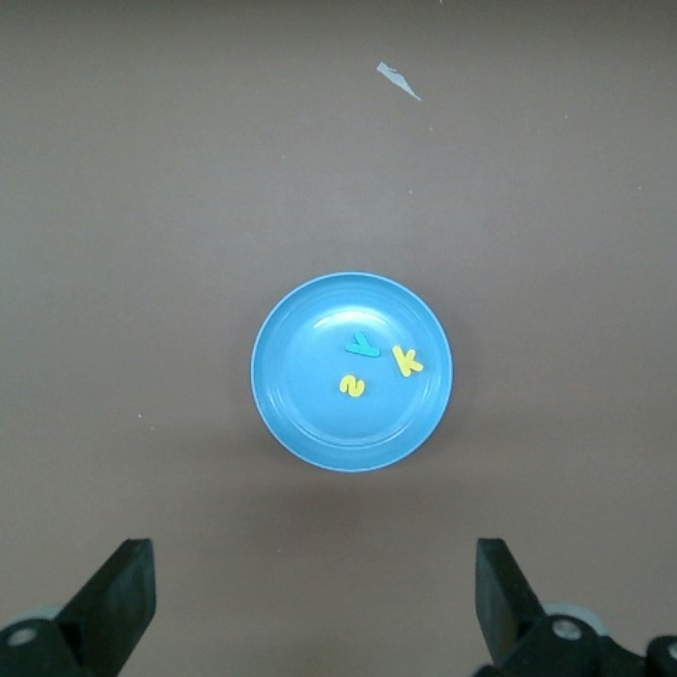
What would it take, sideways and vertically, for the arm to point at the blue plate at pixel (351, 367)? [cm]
1.0cm to the right, 0.5cm up

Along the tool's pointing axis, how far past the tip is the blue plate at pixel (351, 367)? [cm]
39.0cm

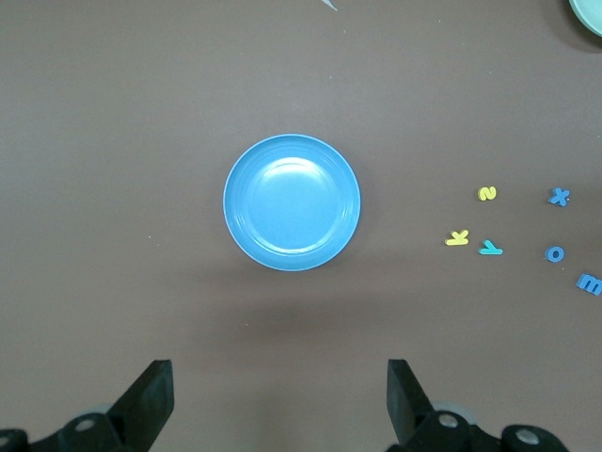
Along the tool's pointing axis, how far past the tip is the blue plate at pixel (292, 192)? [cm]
38.3cm

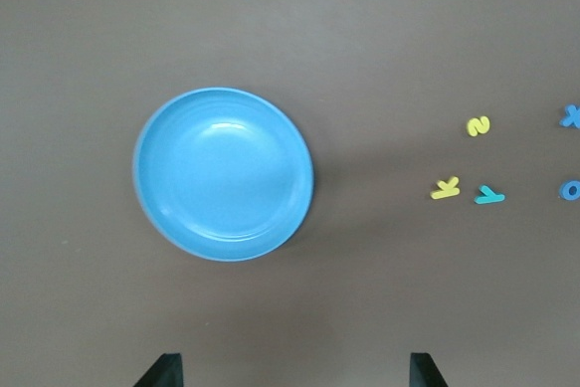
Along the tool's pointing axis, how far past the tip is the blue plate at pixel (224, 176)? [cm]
29.0cm

